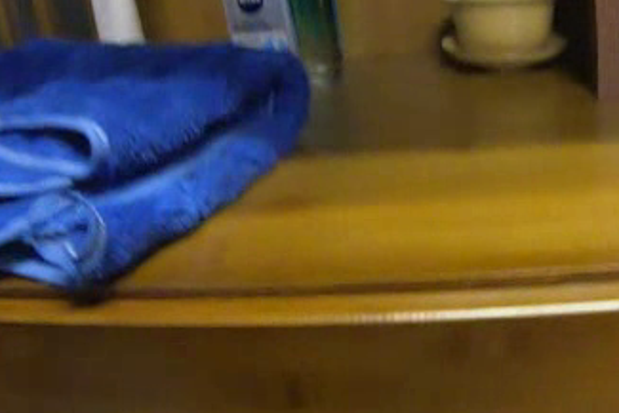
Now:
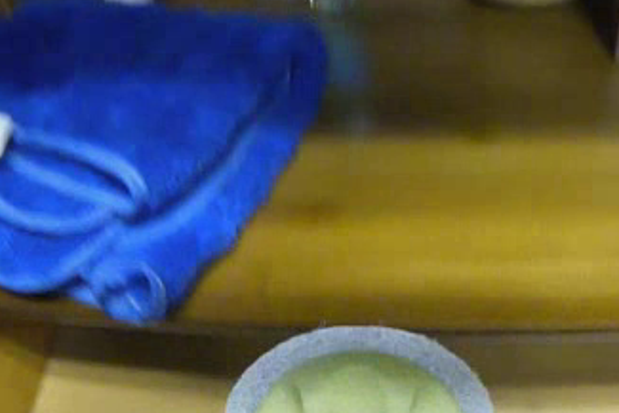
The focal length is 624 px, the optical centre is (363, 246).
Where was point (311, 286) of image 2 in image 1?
[273, 254]
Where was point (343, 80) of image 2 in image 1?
[328, 121]
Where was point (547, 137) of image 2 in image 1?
[533, 144]
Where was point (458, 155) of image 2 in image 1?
[439, 159]
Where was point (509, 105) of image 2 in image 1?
[493, 126]
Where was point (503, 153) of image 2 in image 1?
[487, 155]
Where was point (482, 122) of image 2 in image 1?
[465, 138]
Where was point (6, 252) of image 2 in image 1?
out of view
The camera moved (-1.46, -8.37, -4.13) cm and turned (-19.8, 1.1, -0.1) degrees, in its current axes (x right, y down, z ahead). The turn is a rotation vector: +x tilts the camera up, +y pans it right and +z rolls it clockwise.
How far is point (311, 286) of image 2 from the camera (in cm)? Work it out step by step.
Match in image 1: (273, 254)
Lens distortion: small
With the camera's turn undone = (273, 254) rotated by (19.8, -1.1, 0.1) degrees = (255, 30)
Parallax in y = 30 - 286 = -256 px
Pixels from centre = 30 - 246 = -216 px
Depth = (focal length × move down - pixels from centre × move ahead) / parallax = (624 × (-8.37) - (-216) × (-4.13)) / (-256) = (-5222.88 - 892.08) / (-256) = -6114.96 / (-256) = 23.9 cm
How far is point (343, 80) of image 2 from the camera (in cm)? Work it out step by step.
Match in image 1: (328, 121)
Lens distortion: too large to triangulate
Depth ≈ 33.0 cm
